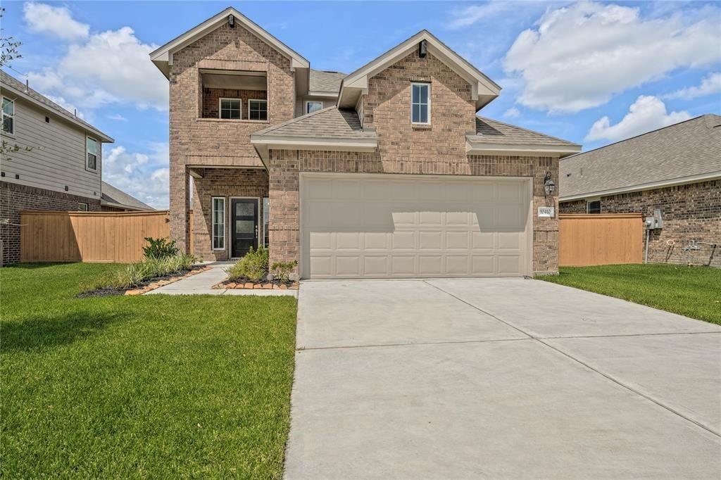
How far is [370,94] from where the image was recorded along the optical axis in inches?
385

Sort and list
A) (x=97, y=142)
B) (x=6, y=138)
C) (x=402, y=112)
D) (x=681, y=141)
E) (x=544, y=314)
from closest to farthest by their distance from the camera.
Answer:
(x=544, y=314)
(x=402, y=112)
(x=6, y=138)
(x=681, y=141)
(x=97, y=142)

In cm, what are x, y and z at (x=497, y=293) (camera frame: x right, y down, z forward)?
(286, 111, 804)

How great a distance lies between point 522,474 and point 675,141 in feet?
67.6

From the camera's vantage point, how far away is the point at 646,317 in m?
5.95

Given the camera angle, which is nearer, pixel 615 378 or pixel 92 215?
pixel 615 378

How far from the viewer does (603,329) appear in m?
5.29

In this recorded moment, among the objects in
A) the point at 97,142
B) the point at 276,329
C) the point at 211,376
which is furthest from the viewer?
the point at 97,142

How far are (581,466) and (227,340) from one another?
3679 millimetres

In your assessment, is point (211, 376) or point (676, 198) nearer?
point (211, 376)

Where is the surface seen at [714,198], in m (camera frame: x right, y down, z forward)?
(12.44, -1.45, 13.52)

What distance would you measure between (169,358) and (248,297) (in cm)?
326

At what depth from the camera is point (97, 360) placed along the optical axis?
12.9 ft

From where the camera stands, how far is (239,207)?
606 inches

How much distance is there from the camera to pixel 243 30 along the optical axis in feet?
44.7

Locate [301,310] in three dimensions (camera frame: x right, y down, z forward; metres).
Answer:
(-0.98, 1.17, 6.41)

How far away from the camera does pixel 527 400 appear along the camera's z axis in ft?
10.3

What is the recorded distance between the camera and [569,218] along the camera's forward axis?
13859 mm

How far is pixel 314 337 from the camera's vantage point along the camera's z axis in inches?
192

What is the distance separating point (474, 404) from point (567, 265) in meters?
12.7

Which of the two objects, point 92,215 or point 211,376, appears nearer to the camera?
point 211,376

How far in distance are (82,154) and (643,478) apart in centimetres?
2301

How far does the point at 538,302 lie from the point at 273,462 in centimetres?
611
